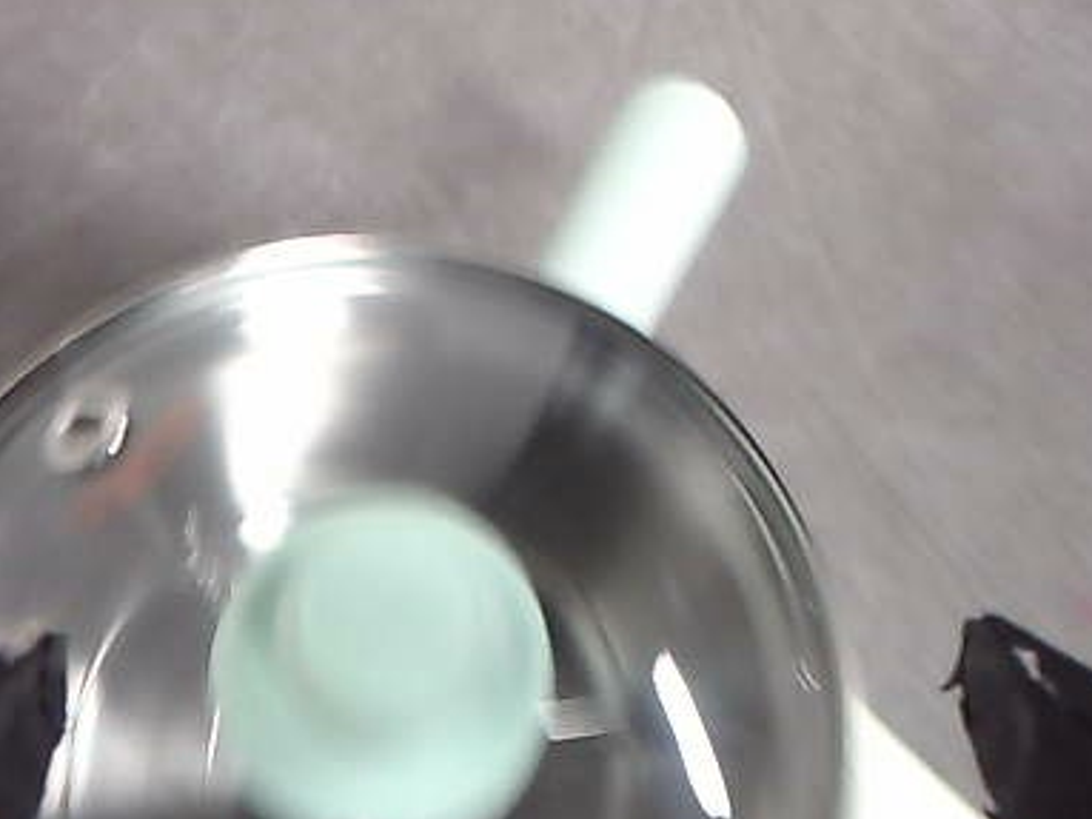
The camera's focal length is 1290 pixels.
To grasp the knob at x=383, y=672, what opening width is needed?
I'd estimate 48 millimeters.
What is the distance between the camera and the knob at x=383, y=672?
Close to 168 millimeters.
